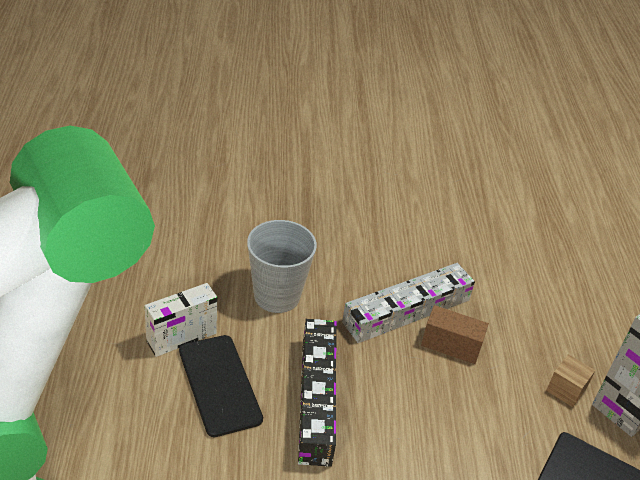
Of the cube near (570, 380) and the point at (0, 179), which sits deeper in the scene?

point at (0, 179)

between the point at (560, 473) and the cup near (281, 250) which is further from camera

cup near (281, 250)

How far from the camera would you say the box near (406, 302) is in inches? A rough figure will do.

46

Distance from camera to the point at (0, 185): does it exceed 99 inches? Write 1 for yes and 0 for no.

0

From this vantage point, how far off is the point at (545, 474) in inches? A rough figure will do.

41

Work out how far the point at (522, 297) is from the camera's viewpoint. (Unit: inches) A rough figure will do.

50

